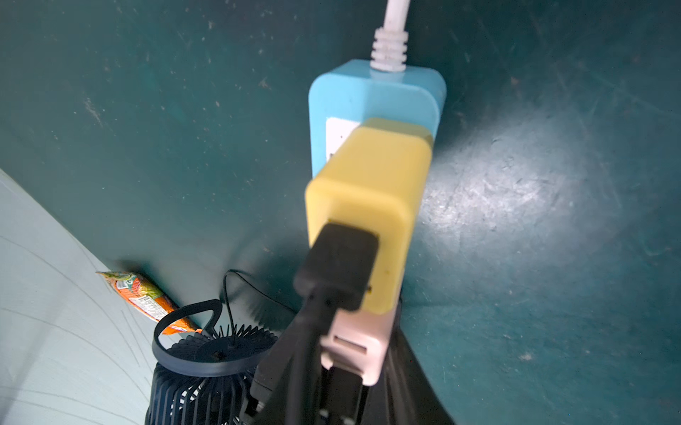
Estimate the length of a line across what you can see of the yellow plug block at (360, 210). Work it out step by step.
True size ≈ 3.0 cm
Edge pixels: (305, 197), (414, 223)
Apparent size = √((414 - 305)² + (223 - 197)²) = 112 px
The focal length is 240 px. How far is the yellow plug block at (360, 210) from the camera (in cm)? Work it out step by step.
Distance from the camera = focal length × true size / apparent size = 240 × 3.0 / 112 = 6.4 cm
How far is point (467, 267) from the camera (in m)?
0.146
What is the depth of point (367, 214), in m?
0.064
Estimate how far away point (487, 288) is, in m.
0.148
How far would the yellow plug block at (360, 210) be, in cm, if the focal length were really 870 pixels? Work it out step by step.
Distance from the camera = focal length × true size / apparent size = 870 × 3.0 / 112 = 23.3 cm
